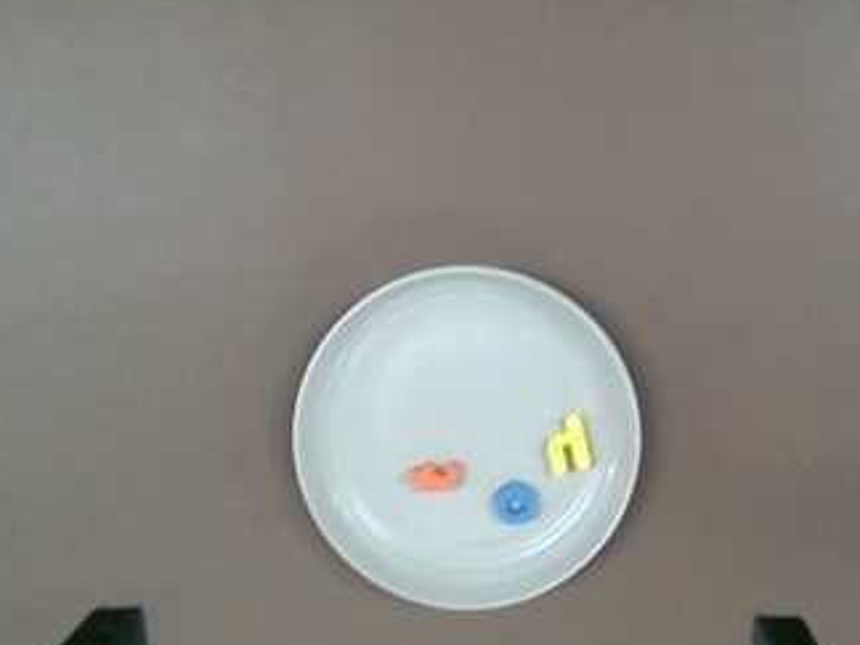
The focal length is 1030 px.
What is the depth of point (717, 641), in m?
0.61
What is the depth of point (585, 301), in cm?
60.2
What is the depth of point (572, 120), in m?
0.60
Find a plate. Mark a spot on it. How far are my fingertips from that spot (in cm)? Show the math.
Where the fingertips would meet: pixel (459, 638), depth ≈ 16.4 cm
Plate: pixel (471, 433), depth ≈ 60.5 cm
Forward = object depth − fingertip depth = 60.5 − 16.4 = 44.1 cm
Right of the fingertips ≈ -2.2 cm
Down from the fingertips ≈ 4.0 cm
Total distance = √(forward² + right² + down²) = √(44.1² + (-2.2)² + 4.0²) = 44.3 cm
